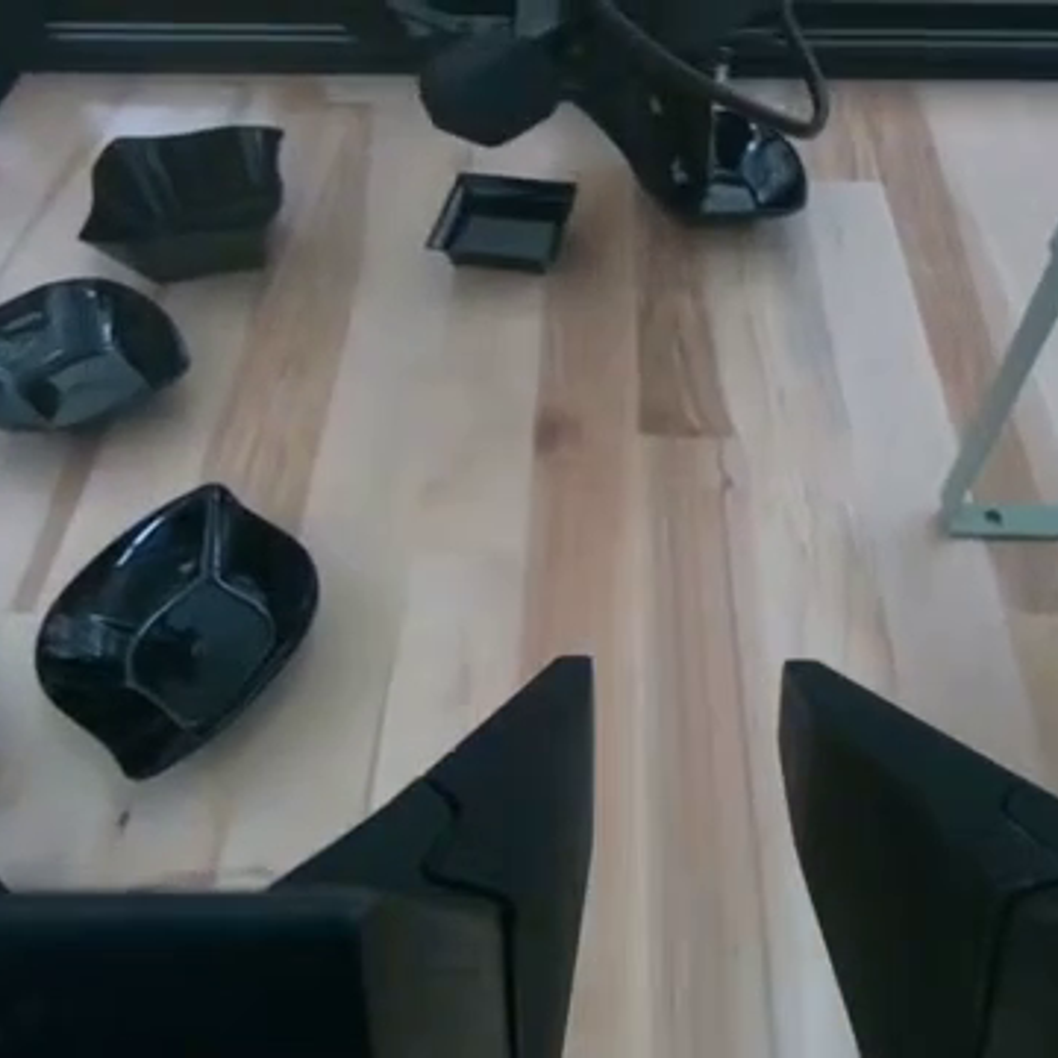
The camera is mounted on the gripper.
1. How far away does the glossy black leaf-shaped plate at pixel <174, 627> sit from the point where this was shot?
33.1cm
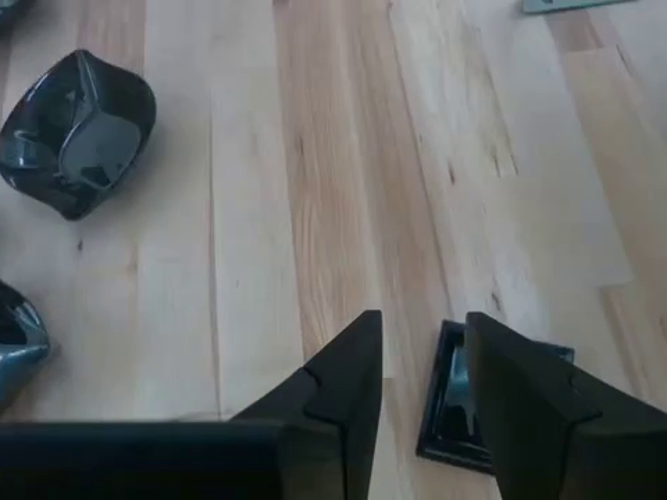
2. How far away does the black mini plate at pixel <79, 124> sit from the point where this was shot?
26.9cm
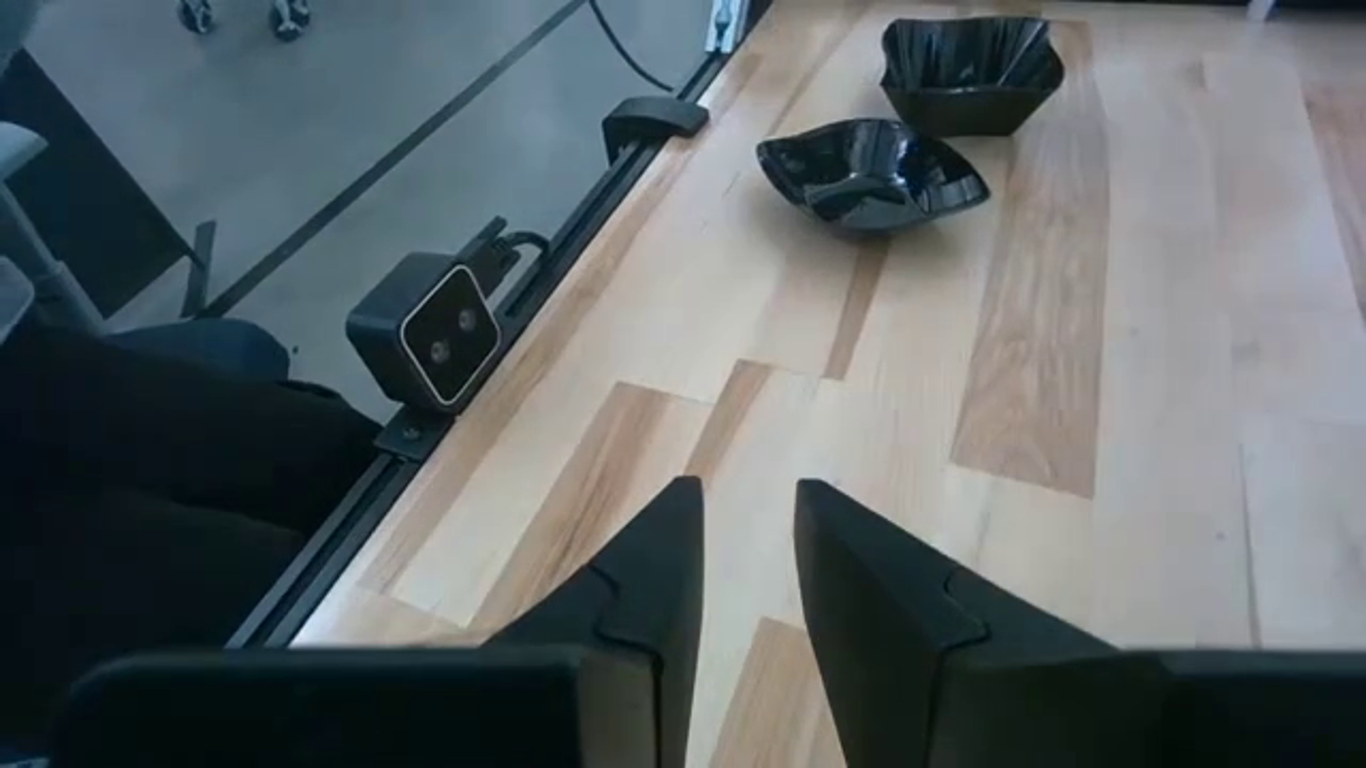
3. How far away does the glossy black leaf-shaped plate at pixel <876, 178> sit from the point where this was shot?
32.8cm
